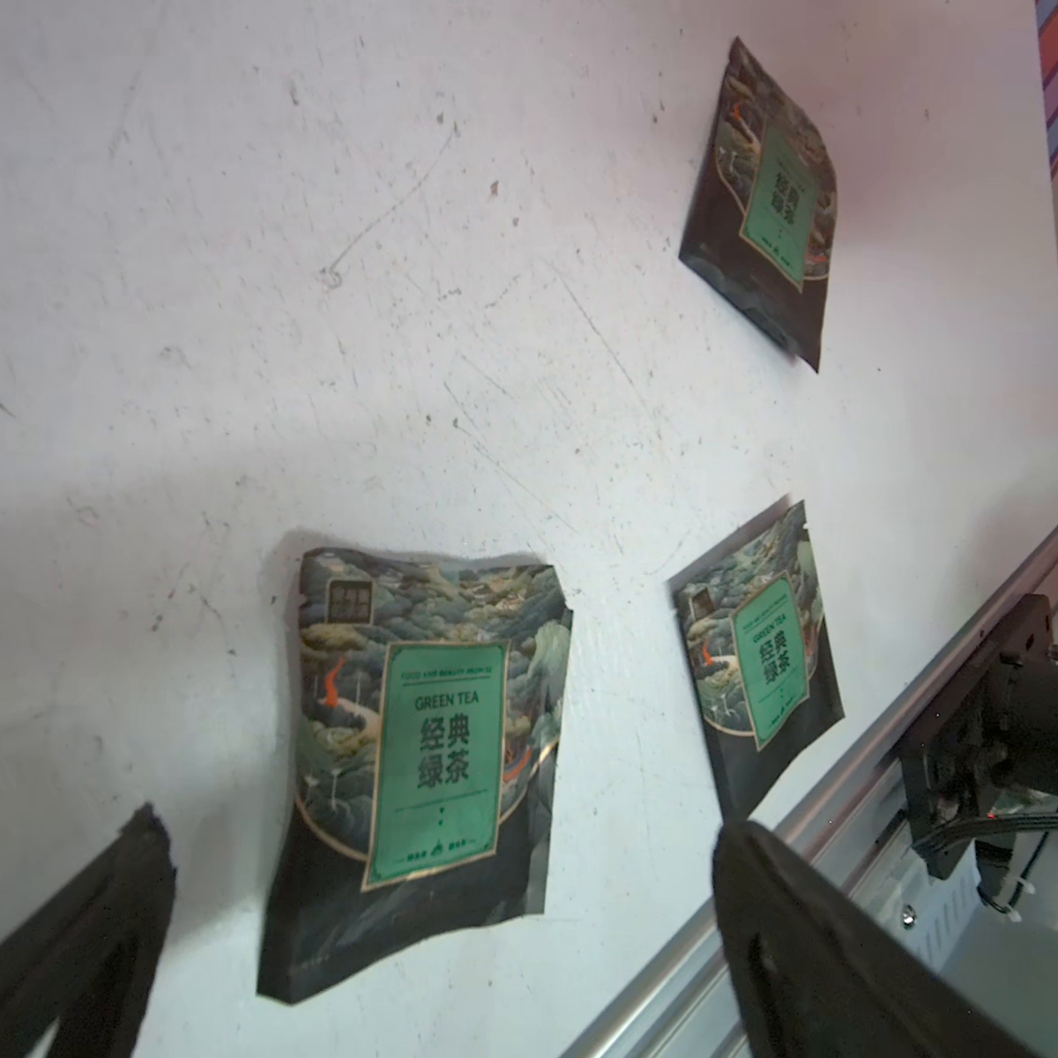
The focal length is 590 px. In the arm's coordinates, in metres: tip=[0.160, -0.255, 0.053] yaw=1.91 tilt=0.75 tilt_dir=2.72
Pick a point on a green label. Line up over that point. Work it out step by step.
Green label: pixel (442, 707)
Where the gripper would land: (355, 785)
Gap right in the picture ≈ 0.023 m
Gap up in the picture ≈ 0.011 m
Picture right, in the arm's axes = (cos(yaw), sin(yaw)) = (cos(1.91), sin(1.91)) = (-0.333, 0.943)
Picture up, in the arm's axes = (-sin(yaw), cos(yaw)) = (-0.943, -0.333)
Move = gap right * picture right + gap up * picture up = 0.023 * (-0.333, 0.943) + 0.011 * (-0.943, -0.333) = (-0.018, 0.018) m
Target = tip + move = (0.160, -0.255) + (-0.018, 0.018) = (0.142, -0.237) m
Distance to move = sqrt((-0.018)^2 + 0.018^2) = 0.025 m
Already lined up (within 0.02 m)? 0.025 >= 0.02, so no
